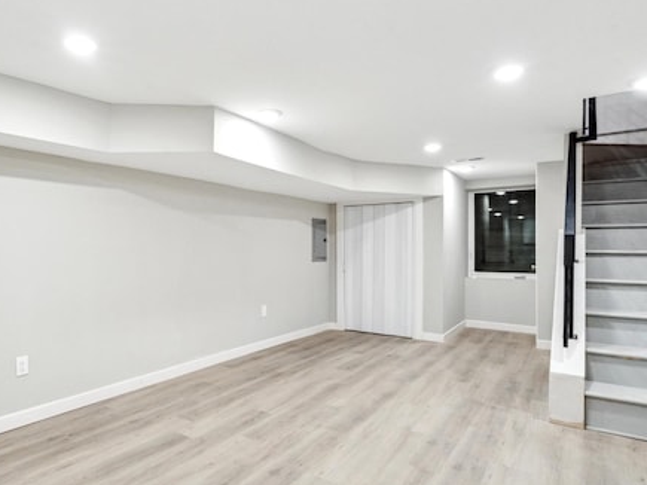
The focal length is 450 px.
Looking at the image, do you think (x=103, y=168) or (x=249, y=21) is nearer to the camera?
(x=249, y=21)

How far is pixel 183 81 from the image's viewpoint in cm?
268

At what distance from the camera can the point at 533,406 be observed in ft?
11.9

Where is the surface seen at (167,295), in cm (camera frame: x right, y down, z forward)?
(-143, 48, 393)

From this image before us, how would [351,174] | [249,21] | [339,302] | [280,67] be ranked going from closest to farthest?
[249,21] → [280,67] → [351,174] → [339,302]

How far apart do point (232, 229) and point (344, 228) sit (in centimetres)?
220

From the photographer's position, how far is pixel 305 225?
6.03 m

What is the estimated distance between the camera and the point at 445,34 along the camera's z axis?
226 centimetres

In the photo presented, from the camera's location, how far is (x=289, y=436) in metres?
2.89

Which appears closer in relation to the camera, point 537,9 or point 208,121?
point 537,9

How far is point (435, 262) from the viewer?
235 inches

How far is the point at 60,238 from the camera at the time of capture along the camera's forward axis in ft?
10.1

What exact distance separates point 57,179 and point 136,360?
1619mm

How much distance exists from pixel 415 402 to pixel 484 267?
382 centimetres

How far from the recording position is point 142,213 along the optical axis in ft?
12.1

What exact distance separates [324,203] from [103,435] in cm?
433

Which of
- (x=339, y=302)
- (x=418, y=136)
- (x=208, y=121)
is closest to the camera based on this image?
(x=208, y=121)

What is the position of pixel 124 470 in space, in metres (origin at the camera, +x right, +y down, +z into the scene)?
(-1.10, 1.26, 2.33)

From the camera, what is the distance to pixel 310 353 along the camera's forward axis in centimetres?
514

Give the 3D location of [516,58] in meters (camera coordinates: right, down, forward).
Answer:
(1.02, -0.99, 2.59)

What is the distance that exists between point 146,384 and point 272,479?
6.07 feet

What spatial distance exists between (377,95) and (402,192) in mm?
2681

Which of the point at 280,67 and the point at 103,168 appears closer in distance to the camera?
the point at 280,67
